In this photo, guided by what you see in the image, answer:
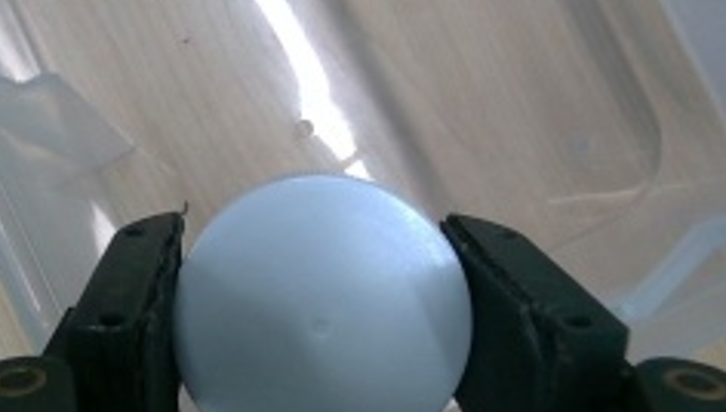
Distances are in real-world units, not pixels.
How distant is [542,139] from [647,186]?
1.50 inches

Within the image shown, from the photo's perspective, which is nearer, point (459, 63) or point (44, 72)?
point (44, 72)

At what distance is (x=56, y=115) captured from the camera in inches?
8.25

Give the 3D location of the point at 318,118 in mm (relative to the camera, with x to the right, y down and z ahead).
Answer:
(-16, -29, 224)

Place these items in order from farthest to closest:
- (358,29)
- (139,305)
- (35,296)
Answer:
1. (358,29)
2. (35,296)
3. (139,305)

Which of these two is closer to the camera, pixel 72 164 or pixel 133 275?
pixel 133 275

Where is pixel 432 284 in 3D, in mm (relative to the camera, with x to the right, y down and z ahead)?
(8, 10, 87)

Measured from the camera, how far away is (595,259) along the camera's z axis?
23.6 centimetres

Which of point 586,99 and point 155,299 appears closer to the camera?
point 155,299

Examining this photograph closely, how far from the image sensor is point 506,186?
233mm

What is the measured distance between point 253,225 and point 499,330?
0.107 ft

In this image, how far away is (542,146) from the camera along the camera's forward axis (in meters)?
0.236

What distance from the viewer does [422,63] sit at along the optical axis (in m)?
0.231

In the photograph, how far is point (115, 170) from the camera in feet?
0.694

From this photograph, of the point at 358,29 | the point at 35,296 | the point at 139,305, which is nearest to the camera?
the point at 139,305

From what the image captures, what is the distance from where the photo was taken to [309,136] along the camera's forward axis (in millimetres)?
223

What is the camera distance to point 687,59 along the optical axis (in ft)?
0.807

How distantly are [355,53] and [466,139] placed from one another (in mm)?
47

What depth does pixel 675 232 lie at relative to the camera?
24.1 cm

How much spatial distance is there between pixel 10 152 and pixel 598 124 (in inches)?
7.72

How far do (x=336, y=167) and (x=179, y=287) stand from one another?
14.2 cm

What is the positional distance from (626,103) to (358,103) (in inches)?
3.54

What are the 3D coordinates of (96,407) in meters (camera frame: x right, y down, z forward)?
(-0.029, 0.022, 0.068)
